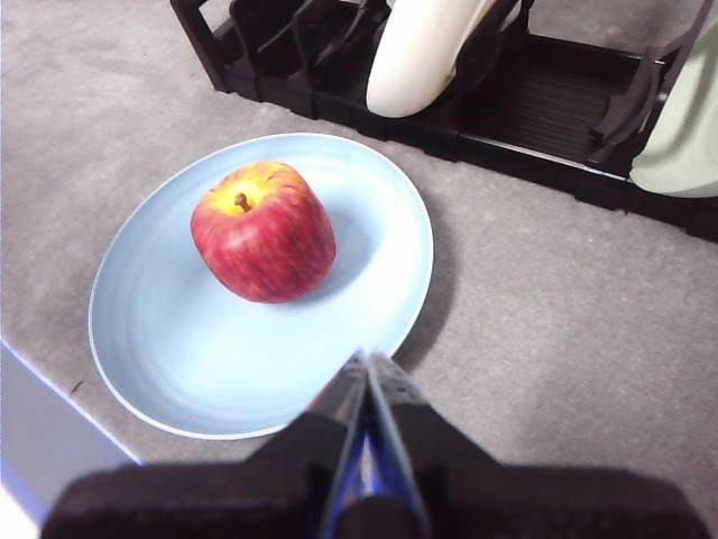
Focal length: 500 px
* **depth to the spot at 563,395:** 24 cm.
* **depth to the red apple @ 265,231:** 24 cm.
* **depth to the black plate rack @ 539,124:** 33 cm.
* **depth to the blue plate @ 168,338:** 29 cm.
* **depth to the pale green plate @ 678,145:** 28 cm.
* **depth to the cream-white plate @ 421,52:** 23 cm.
